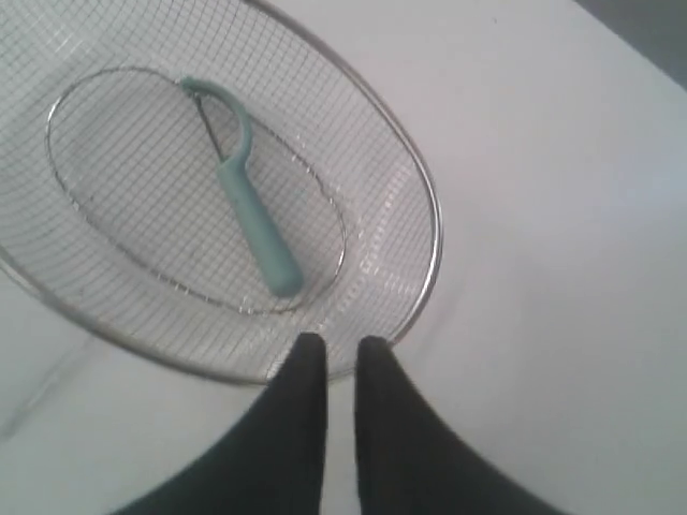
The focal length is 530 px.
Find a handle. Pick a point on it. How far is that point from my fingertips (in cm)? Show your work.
Where the fingertips would meet: pixel (339, 376), depth ~ 12.0 cm
Handle: pixel (282, 276), depth ~ 32.5 cm
Ahead = object depth - fingertip depth = 32.5 - 12.0 = 20.5 cm
Right of the fingertips ~ -3.6 cm
Down from the fingertips ~ -0.7 cm
Total distance = sqrt(ahead**2 + right**2 + down**2) = sqrt(20.5**2 + (-3.6)**2 + (-0.7)**2) = 20.8 cm
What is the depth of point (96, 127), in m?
0.34
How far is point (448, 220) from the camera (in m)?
0.40
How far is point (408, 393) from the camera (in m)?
0.09
